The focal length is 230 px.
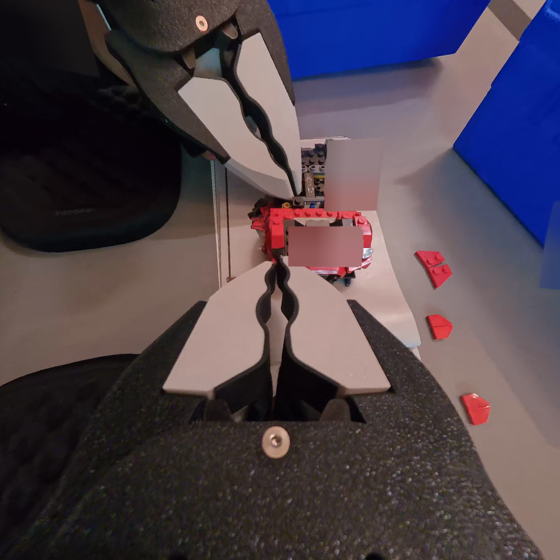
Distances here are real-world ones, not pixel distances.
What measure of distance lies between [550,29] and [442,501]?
0.249 metres

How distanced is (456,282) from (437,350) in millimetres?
56

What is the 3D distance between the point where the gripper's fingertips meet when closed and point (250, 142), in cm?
7.8

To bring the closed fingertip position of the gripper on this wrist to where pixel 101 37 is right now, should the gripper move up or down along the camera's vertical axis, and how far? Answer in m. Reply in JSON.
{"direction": "up", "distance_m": 0.127}

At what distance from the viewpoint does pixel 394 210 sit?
0.198m

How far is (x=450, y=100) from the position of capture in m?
0.251

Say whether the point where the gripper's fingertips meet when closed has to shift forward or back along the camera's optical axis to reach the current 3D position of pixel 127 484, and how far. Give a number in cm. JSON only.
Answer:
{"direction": "back", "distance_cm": 10.0}

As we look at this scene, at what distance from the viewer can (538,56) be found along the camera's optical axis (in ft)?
0.487

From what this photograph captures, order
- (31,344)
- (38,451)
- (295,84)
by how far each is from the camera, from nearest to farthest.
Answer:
(38,451) → (31,344) → (295,84)

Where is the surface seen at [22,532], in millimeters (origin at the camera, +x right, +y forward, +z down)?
(-112, 102, 110)

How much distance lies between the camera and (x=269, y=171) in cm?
15.7

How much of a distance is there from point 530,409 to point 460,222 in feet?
0.454

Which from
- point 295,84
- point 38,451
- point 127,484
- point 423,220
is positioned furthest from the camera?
point 295,84

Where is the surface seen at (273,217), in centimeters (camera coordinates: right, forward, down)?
(-0.5, 15.7, -4.2)

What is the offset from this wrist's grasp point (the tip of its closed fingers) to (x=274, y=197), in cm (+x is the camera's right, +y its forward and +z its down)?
(-0.3, 4.4, -5.6)

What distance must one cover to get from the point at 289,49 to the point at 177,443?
11.90 inches

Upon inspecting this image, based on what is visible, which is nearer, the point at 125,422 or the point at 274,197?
the point at 125,422

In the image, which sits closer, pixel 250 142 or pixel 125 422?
pixel 125 422

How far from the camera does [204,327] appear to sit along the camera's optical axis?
83 millimetres

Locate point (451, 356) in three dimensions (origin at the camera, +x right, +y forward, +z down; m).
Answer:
(0.115, 0.158, 0.051)

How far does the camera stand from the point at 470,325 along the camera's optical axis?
6.52 inches

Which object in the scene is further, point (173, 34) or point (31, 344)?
point (31, 344)

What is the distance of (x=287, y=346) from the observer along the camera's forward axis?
0.248 feet

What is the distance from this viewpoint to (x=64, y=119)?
18.7 centimetres

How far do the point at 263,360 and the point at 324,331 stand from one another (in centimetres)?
2.4

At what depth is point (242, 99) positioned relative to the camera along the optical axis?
0.477ft

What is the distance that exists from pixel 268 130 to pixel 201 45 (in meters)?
0.053
